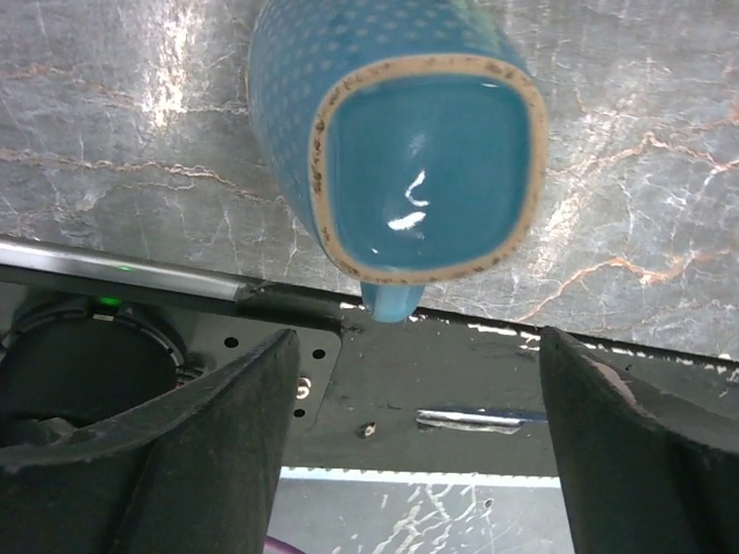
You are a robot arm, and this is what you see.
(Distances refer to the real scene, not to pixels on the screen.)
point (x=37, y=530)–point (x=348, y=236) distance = 3 inches
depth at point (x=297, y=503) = 12 inches
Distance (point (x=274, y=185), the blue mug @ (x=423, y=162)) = 5 inches
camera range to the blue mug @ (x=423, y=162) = 4 inches
